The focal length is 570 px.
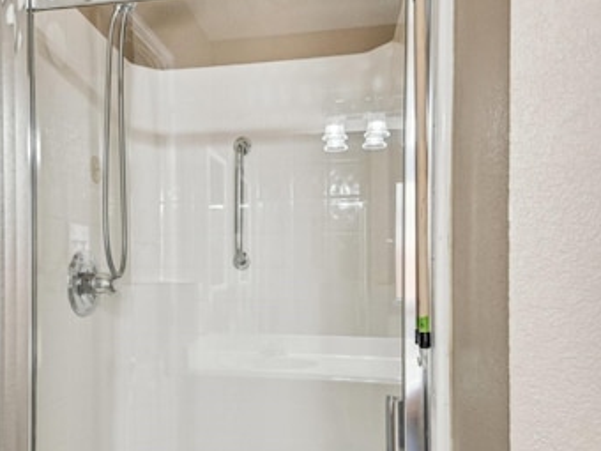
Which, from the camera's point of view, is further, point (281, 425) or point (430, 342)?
point (281, 425)

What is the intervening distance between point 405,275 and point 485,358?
1.55 feet

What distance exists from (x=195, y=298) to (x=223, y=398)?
0.37 metres

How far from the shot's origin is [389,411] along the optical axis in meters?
1.44

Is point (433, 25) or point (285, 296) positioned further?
point (285, 296)

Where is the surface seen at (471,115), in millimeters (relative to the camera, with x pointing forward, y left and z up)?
(1066, -290, 186)

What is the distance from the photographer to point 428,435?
1244 millimetres

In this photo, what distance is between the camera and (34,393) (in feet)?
4.17

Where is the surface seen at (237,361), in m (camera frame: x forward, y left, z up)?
(1.96, 0.22, -0.48)

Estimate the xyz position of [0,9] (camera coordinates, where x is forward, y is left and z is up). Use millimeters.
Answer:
(1212, 654, 469)

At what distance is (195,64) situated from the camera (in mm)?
1948

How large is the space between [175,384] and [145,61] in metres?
1.09

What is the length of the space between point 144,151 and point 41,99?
1.77 feet

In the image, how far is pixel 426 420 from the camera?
1.26 metres

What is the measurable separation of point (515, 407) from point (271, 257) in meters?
1.25

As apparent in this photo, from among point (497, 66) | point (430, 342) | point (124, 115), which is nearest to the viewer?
point (497, 66)

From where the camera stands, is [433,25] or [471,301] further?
[433,25]

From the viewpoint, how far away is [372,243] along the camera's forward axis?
1.83 metres

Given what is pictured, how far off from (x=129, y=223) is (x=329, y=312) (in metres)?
0.72

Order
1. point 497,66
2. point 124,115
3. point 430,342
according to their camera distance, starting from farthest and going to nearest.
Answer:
point 124,115, point 430,342, point 497,66

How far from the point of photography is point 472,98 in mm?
1055

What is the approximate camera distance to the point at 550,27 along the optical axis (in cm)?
83

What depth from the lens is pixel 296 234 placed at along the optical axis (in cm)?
197
